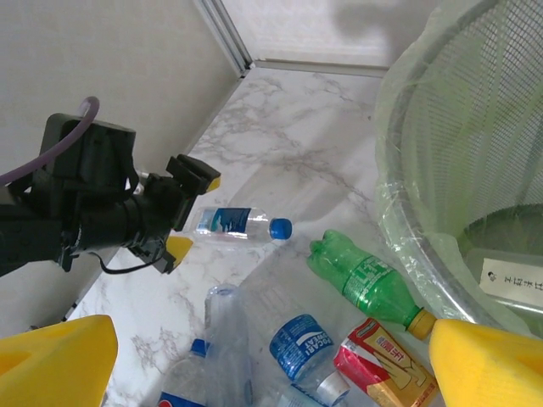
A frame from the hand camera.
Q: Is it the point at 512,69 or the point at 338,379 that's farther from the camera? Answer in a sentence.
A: The point at 338,379 is farther.
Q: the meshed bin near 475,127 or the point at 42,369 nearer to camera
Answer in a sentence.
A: The point at 42,369 is the nearer one.
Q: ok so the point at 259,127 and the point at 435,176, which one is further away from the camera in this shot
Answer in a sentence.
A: The point at 259,127 is the farther one.
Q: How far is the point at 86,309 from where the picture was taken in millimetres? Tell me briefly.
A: Close to 595 mm.
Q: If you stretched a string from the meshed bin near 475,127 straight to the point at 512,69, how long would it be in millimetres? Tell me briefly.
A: Roughly 46 mm.
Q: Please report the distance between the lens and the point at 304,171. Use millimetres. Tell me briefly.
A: Depth: 556 mm.
